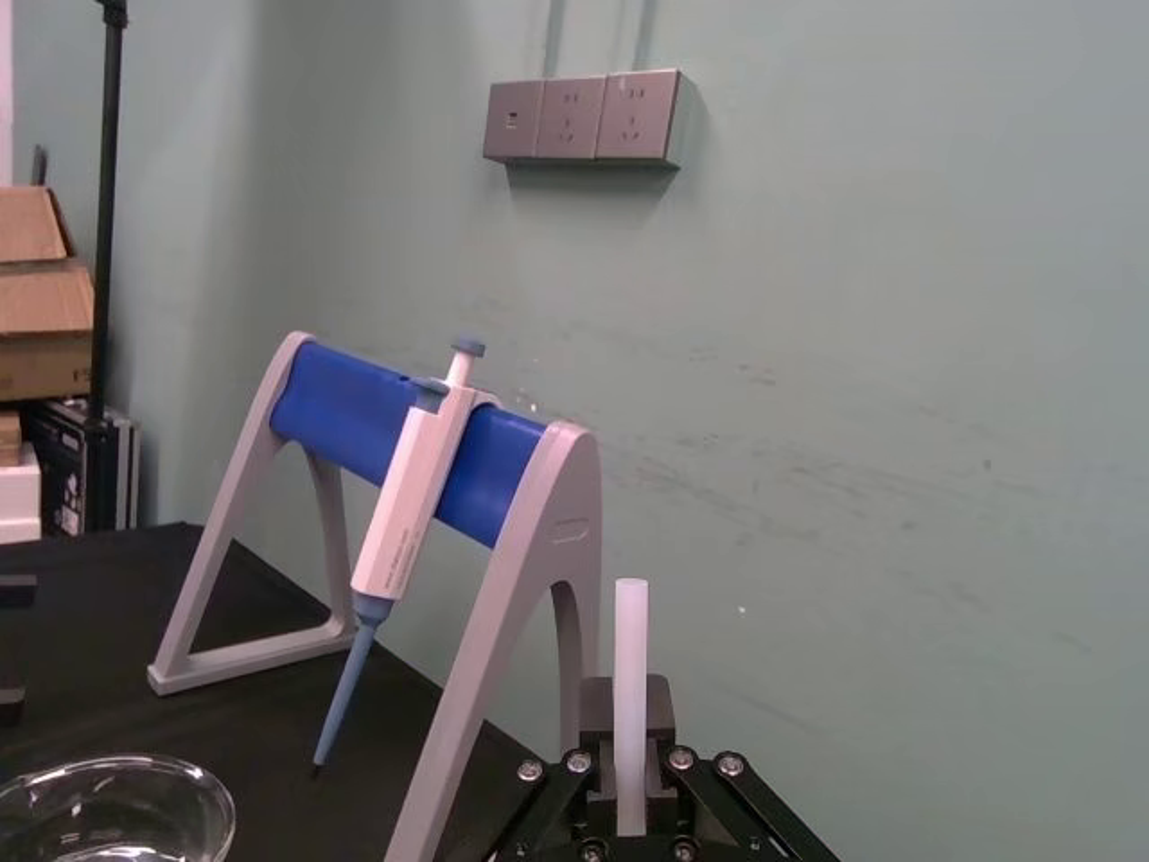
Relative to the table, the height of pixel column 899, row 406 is 0.30 metres.
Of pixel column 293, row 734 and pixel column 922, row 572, pixel column 293, row 734 is lower.
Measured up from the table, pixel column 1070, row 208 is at 0.48 metres.
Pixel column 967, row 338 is 0.37 metres above the table.
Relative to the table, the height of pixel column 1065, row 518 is 0.25 metres.
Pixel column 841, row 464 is 0.24 metres above the table.
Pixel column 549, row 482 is 0.25 metres above the table.
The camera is 0.33 metres above the table.
